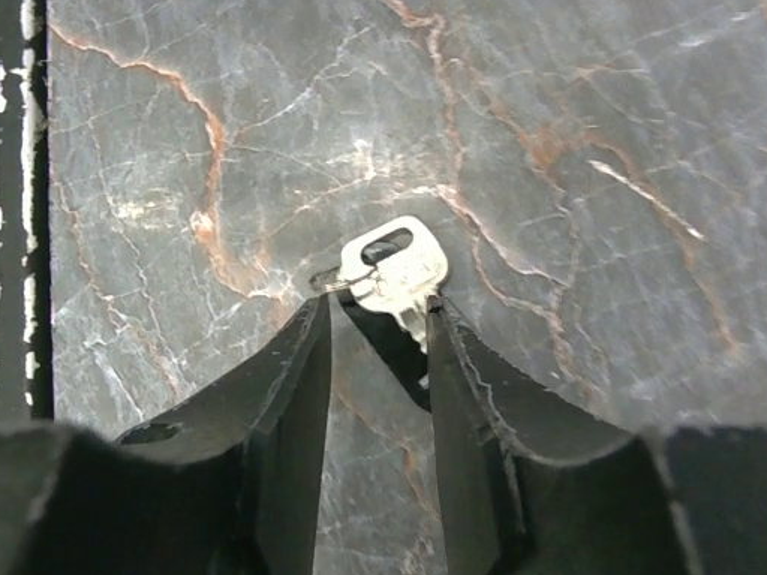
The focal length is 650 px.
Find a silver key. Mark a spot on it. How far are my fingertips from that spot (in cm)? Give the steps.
Where the fingertips would meet: pixel (377, 310), depth ~ 15.0 cm
Silver key: pixel (394, 283), depth ~ 16.4 cm
Ahead = object depth - fingertip depth = 16.4 - 15.0 = 1.4 cm
Right of the fingertips ~ 0.4 cm
Down from the fingertips ~ -0.5 cm
Straight-line distance = sqrt(ahead**2 + right**2 + down**2) = sqrt(1.4**2 + 0.4**2 + (-0.5)**2) = 1.5 cm
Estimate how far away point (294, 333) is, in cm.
11.9
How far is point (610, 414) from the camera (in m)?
0.158
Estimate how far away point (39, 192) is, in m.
0.179
